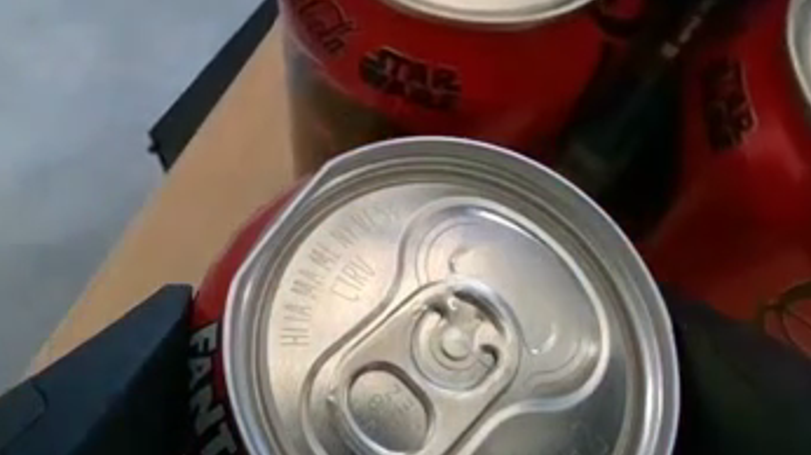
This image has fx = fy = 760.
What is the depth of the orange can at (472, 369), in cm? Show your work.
Real size ≈ 5.1 cm
Edge pixels: (214, 369), (678, 369)
Apparent size = 678 - 214 = 464 px
Depth = focal length * real size / apparent size = 760 * 5.1 / 464 = 8.4 cm
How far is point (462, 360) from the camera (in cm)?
8.4
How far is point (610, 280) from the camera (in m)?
0.088
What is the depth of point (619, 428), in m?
0.082
